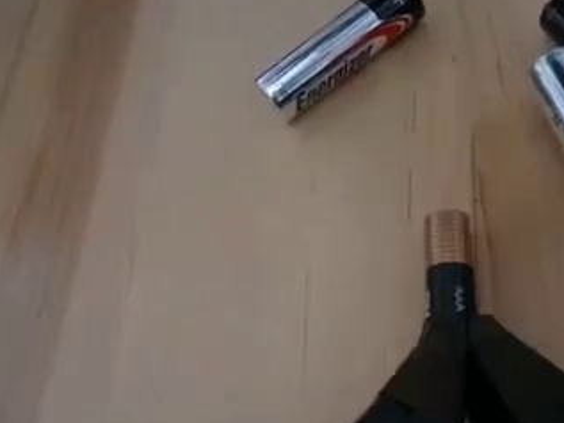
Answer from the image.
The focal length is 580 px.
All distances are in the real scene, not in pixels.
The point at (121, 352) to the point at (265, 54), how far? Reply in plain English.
The Euclidean distance from the point at (121, 352) to the point at (265, 54) measures 9.4 centimetres.
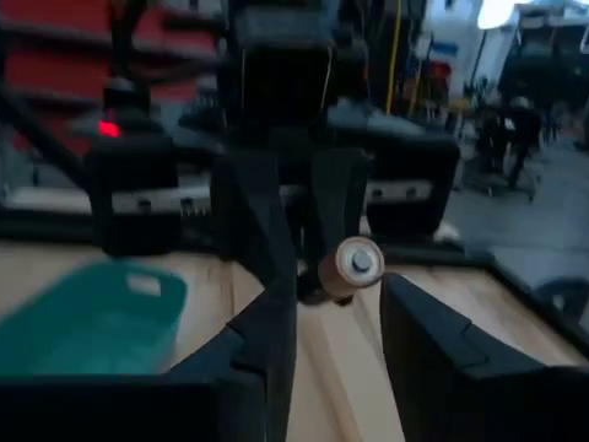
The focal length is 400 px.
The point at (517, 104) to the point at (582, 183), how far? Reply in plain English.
The Euclidean distance from the point at (517, 104) to the point at (582, 183) measures 135.8 centimetres.
